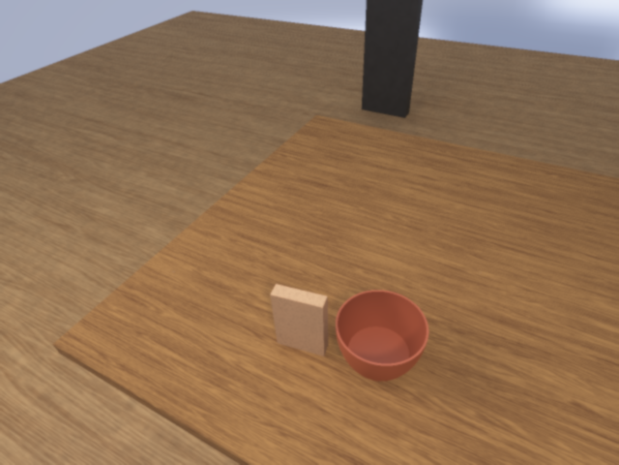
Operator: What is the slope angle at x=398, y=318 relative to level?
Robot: ~73°.
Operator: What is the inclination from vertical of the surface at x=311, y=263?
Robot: ~90°.
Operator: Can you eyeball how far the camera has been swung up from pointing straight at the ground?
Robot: ~49°.
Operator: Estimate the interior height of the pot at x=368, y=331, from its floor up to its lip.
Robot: ~7.0 centimeters.
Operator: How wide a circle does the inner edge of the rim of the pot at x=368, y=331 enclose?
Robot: ~13.2 centimeters.
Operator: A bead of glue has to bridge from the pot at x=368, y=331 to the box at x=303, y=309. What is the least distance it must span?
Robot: ~1.3 centimeters.
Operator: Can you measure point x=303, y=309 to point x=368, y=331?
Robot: ~15.2 centimeters.
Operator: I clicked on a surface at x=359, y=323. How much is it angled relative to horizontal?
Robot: ~67°.
